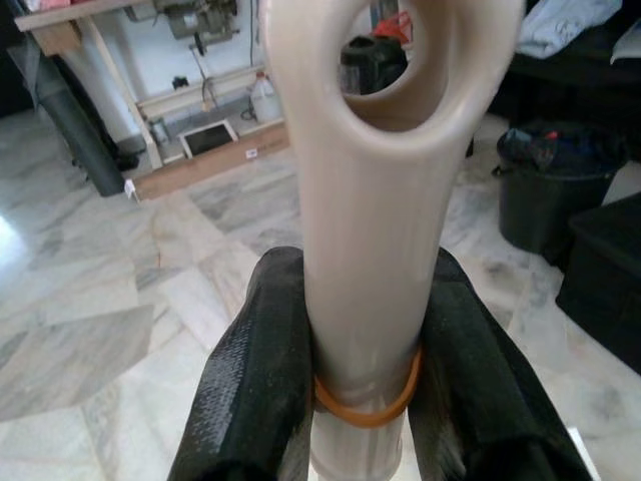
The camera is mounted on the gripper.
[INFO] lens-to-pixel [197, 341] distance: 106 centimeters
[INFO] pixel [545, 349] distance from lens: 89 centimeters
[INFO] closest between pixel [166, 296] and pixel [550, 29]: Pixel [550, 29]
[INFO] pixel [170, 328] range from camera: 111 centimeters
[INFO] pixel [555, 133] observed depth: 100 centimeters
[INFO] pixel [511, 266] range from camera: 107 centimeters
